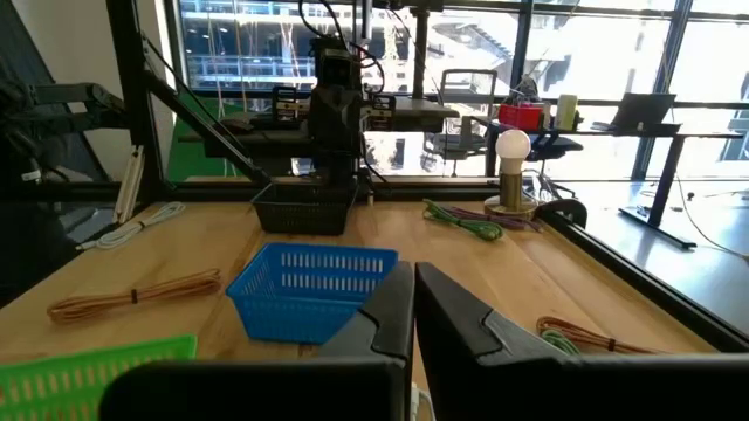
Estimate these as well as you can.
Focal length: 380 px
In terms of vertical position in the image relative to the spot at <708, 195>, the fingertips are further down.
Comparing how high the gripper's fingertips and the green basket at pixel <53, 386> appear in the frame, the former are higher.
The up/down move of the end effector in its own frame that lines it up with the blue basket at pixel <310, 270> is 16.3cm down.
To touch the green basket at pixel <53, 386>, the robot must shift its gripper 23.3cm to the left, 14.4cm down and 9.9cm forward.
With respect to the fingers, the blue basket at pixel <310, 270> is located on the left.
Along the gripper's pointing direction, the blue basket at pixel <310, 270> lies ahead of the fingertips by 29.3cm.
